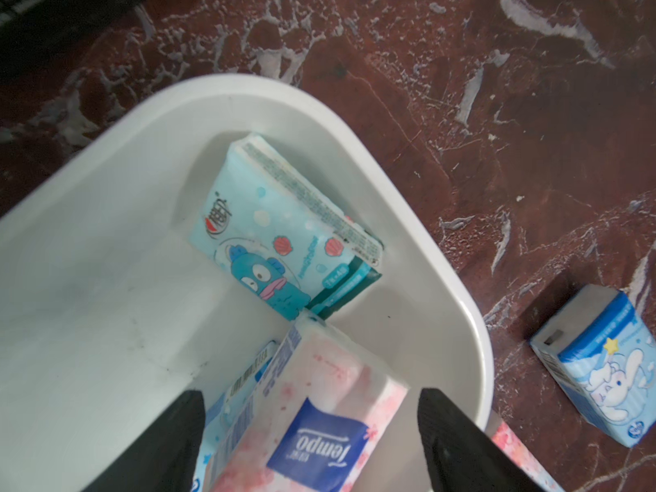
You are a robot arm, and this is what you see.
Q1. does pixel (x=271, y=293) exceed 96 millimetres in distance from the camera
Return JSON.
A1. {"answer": true}

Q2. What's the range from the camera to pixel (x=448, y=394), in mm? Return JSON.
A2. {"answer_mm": 118}

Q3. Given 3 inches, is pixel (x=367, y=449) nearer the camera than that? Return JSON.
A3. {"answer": false}

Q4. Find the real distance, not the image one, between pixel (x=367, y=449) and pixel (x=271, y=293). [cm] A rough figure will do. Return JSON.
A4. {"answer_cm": 7}

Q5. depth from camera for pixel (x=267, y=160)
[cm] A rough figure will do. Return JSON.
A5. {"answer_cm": 10}

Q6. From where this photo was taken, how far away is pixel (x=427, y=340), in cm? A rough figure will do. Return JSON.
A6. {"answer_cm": 13}

